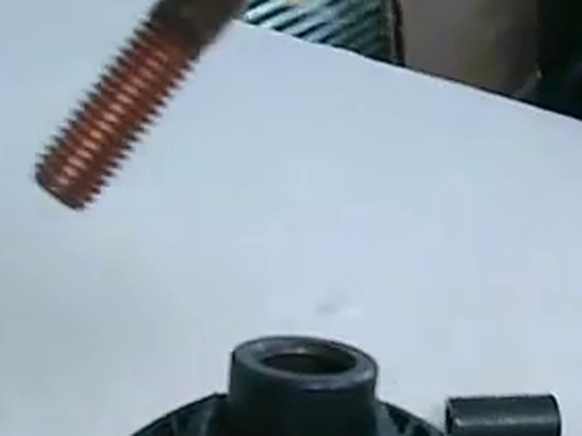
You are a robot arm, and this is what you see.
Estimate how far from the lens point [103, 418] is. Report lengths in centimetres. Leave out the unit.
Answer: 32.0
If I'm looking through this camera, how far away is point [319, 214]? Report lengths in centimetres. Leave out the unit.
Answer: 43.5
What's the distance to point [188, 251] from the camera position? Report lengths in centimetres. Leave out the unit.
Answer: 41.0
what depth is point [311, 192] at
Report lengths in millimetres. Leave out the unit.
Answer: 453
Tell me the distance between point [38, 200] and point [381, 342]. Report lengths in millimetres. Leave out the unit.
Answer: 192
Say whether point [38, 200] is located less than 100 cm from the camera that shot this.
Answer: Yes
